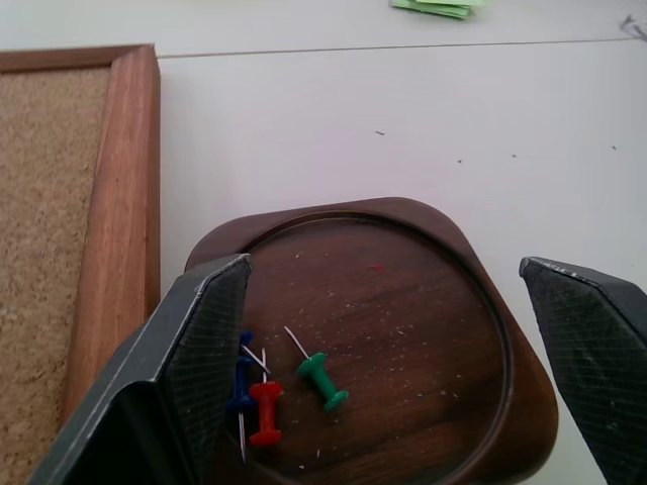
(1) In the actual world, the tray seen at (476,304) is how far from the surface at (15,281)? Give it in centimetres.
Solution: 13.6 centimetres
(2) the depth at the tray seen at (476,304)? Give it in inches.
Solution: 4.8 inches
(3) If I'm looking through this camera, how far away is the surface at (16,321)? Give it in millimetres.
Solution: 105 millimetres
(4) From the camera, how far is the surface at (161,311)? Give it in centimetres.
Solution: 6.6 centimetres
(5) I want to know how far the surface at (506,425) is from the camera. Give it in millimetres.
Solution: 99 millimetres
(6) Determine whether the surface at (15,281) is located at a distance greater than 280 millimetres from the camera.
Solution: no
